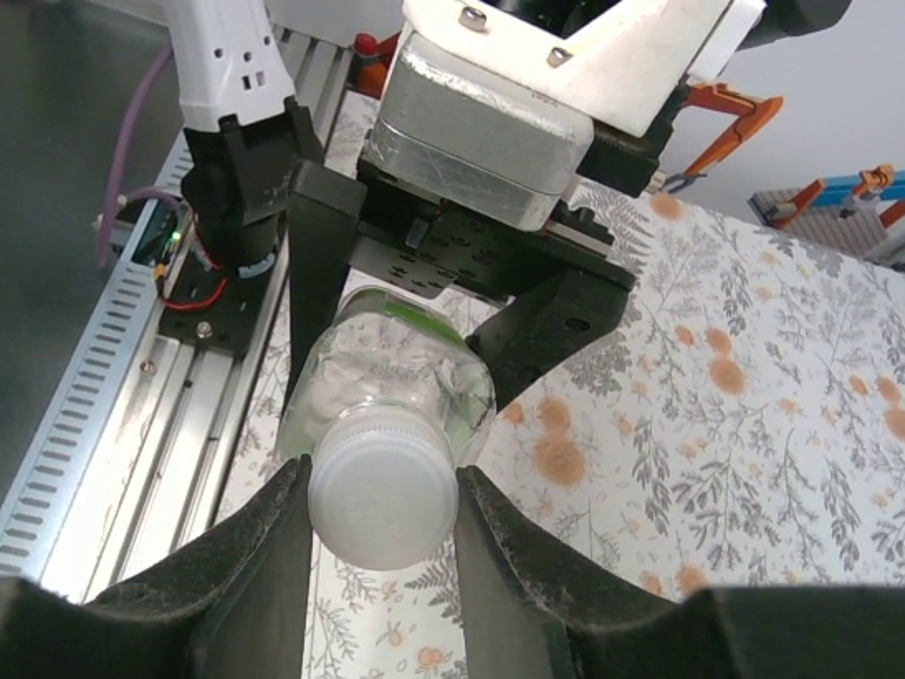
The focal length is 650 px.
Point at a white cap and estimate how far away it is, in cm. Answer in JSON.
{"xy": [384, 472], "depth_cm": 13.7}
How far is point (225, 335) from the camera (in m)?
0.509
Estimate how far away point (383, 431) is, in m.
0.137
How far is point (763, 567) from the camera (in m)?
0.541
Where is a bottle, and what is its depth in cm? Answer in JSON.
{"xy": [392, 409], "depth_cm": 15.2}
